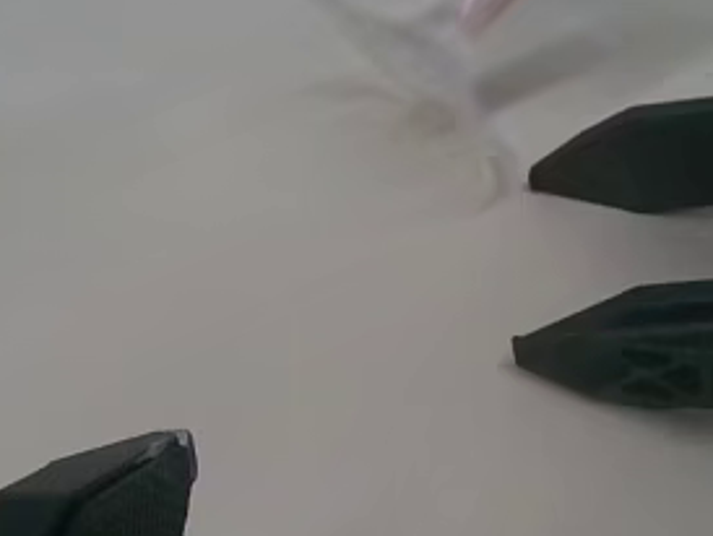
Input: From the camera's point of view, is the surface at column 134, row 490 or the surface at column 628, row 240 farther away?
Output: The surface at column 628, row 240.
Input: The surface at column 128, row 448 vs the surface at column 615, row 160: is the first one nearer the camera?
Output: Yes.
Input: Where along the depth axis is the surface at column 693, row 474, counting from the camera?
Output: Around 19 centimetres.
